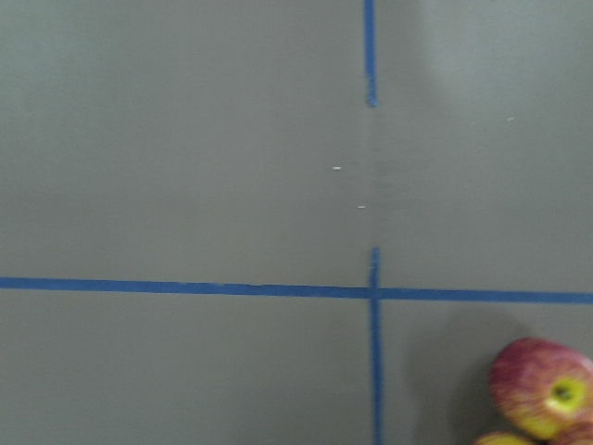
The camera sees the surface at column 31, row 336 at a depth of 15 inches.
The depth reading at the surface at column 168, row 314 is 15 inches.
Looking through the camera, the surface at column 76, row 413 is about 14 inches away.
